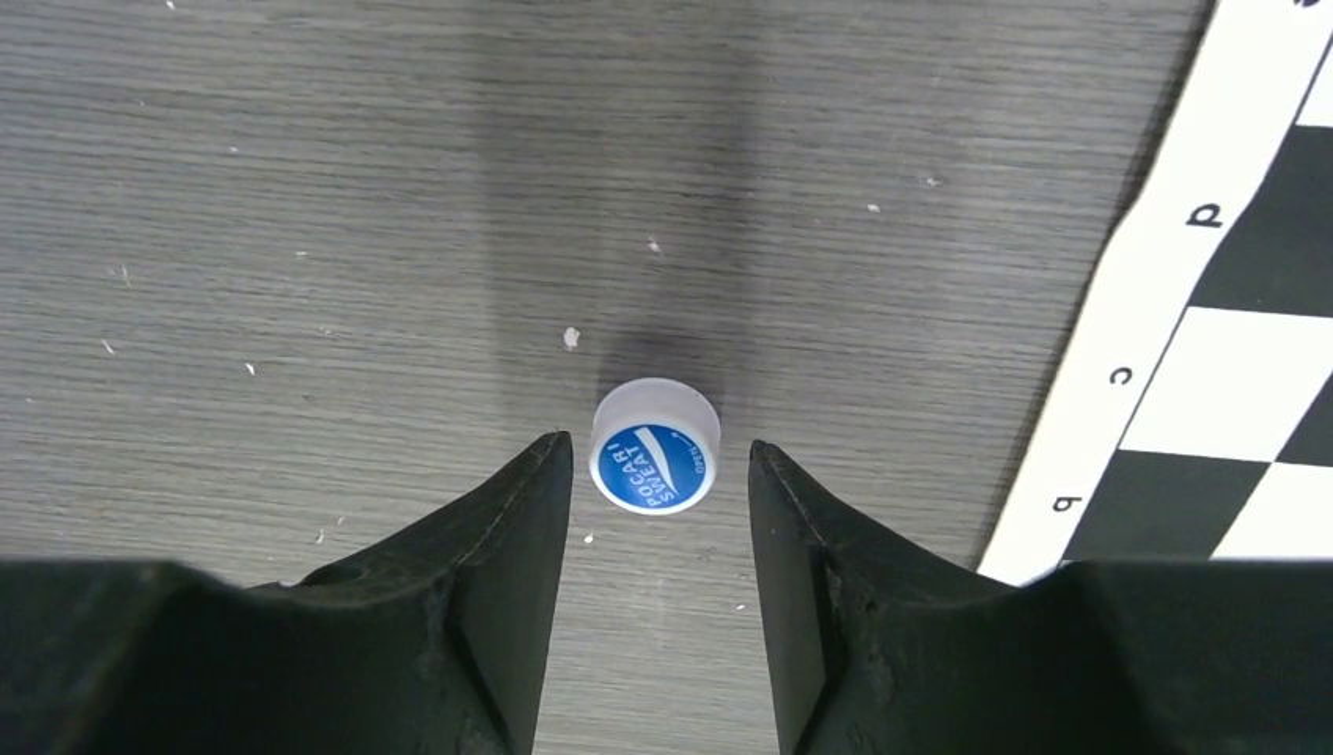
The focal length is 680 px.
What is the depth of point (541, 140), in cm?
13.3
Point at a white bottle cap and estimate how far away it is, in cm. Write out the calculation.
Location: (654, 420)
Opposite edges: (649, 513), (661, 378)
Size in pixels = √((661 - 649)² + (513 - 378)²) = 136 px
Actual size ≈ 3.2 cm
Distance from the camera = focal length × actual size / size in pixels = 680 × 3.2 / 136 = 16.0 cm
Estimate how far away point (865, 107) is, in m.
0.126
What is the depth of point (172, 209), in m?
0.145
